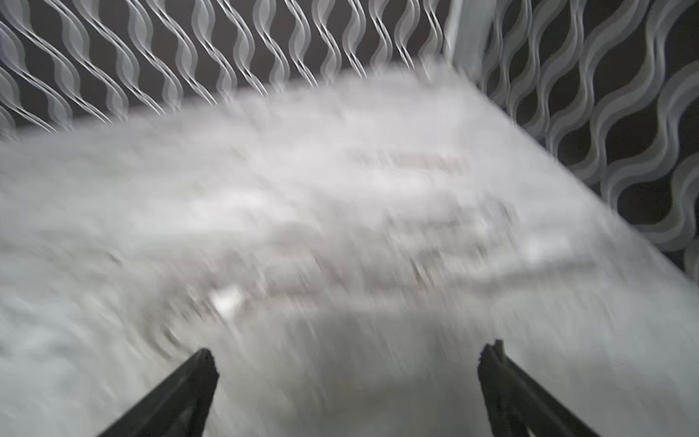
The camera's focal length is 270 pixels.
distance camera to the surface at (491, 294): 7.0 inches.
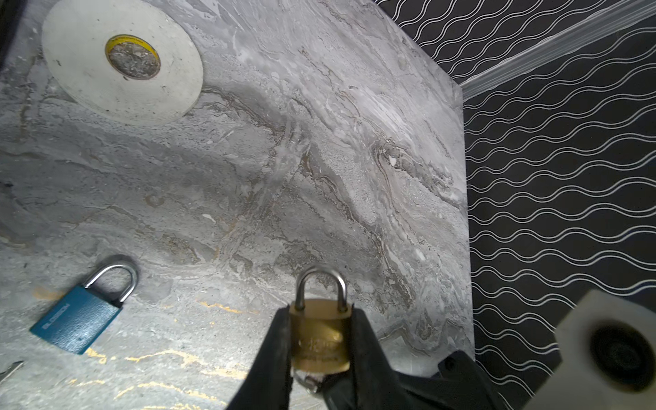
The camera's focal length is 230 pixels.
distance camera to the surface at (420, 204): 18.4 inches.
